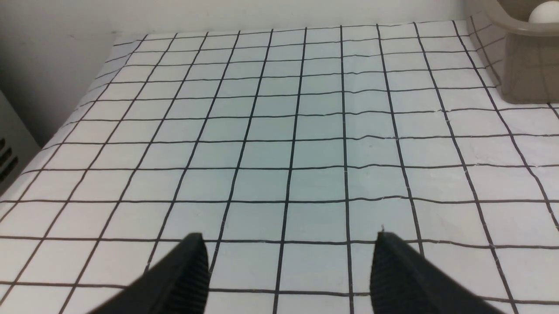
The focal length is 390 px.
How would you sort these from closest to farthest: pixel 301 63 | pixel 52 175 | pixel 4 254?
pixel 4 254 → pixel 52 175 → pixel 301 63

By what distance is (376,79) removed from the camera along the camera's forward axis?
43.9cm

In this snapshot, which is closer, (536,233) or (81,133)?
(536,233)

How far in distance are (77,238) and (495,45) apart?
15.78 inches

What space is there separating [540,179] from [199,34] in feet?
1.52

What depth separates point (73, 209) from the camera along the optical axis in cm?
33.0

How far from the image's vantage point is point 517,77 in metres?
0.35

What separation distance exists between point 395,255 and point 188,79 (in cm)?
42.6

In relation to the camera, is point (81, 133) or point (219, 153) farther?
point (81, 133)

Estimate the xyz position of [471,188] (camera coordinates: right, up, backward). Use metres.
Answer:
(0.148, -0.020, -0.308)

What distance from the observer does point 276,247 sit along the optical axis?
28.4cm

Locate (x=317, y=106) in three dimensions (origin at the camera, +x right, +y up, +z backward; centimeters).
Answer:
(3.8, 5.8, -41.2)

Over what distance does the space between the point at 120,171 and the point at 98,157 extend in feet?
0.12

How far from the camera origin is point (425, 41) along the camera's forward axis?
0.49 metres

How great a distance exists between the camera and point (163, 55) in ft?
1.76

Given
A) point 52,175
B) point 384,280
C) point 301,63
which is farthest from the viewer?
point 301,63

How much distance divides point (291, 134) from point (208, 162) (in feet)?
0.28

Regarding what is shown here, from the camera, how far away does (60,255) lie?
0.965 feet

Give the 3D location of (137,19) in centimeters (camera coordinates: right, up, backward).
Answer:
(-21.1, 21.0, -58.3)

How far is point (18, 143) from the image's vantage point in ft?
1.88

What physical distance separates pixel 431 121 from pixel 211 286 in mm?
251

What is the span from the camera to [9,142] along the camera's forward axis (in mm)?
557

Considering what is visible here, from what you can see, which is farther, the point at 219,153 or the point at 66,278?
the point at 219,153
